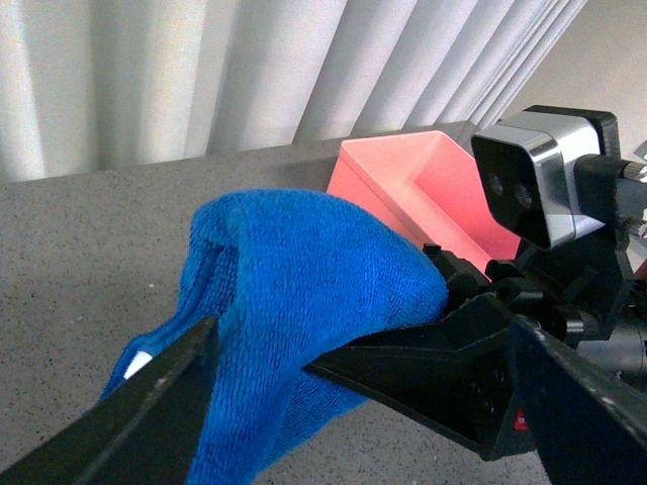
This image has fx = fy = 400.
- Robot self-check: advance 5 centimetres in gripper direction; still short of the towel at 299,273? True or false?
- false
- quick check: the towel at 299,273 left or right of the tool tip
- left
